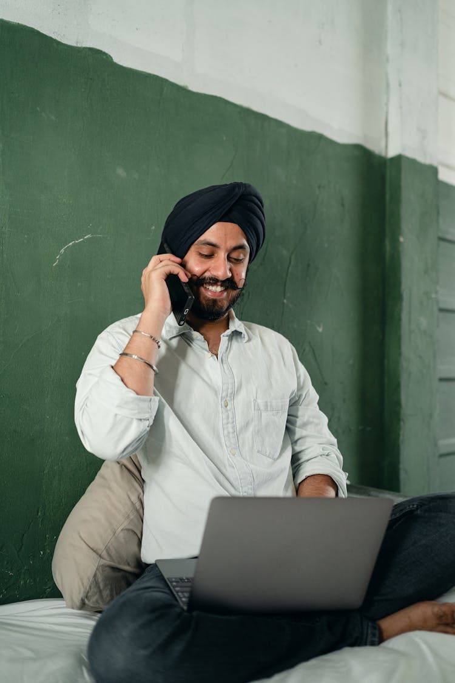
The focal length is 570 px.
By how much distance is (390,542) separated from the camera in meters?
1.31

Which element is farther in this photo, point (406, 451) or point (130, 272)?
point (406, 451)

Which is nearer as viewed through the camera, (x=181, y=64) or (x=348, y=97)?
(x=181, y=64)

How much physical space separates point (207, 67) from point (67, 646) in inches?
67.7

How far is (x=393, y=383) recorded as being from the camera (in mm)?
2428

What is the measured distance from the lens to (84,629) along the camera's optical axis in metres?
1.23

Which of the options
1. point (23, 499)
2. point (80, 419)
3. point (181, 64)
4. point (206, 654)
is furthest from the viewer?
point (181, 64)

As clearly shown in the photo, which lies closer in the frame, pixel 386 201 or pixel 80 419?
pixel 80 419

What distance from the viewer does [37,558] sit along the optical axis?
153cm

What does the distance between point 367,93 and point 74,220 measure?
1.51 m

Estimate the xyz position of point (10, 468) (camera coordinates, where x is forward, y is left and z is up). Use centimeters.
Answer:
(149, 57, -33)

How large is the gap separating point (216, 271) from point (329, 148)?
1.06 meters

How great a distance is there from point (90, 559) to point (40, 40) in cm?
135

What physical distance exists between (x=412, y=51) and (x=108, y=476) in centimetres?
223

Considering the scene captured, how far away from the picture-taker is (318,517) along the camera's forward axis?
963mm

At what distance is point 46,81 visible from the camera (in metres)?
1.55

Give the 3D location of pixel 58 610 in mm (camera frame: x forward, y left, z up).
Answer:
(1315, 392, -623)

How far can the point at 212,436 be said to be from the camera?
1.41m

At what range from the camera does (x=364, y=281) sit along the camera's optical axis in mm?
2412

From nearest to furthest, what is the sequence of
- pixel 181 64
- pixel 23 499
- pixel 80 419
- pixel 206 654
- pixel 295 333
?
1. pixel 206 654
2. pixel 80 419
3. pixel 23 499
4. pixel 181 64
5. pixel 295 333

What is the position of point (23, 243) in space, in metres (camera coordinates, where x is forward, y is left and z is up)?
(1.51, 0.54, 0.26)

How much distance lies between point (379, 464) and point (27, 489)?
1.51 metres

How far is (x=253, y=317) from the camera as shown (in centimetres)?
203
